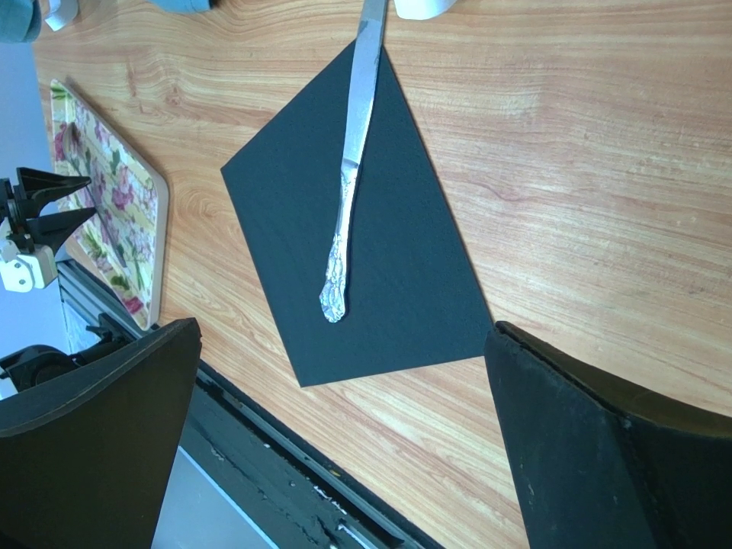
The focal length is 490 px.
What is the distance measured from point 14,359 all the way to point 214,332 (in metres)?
0.283

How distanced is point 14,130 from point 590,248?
839mm

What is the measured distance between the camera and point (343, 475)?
40.9 centimetres

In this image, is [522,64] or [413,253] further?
[413,253]

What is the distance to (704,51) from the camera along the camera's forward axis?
0.186 metres

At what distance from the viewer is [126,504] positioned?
9.9cm

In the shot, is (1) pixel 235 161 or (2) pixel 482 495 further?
(1) pixel 235 161

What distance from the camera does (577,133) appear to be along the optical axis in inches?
8.74

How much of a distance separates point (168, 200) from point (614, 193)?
0.424 metres

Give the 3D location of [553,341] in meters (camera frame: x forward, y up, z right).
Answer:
(0.254, -0.034, 0.095)

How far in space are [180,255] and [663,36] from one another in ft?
1.484

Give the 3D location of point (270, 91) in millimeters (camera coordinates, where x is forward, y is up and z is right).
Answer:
(354, 133, -70)

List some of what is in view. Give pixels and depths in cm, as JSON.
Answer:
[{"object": "napkin", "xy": [341, 344], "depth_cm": 36.6}]

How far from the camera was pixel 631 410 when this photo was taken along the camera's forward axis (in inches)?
3.14

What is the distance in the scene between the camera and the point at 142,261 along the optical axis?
0.573 meters

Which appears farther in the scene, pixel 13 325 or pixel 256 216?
pixel 13 325

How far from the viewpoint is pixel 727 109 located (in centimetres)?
18.6

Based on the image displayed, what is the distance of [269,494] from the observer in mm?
493
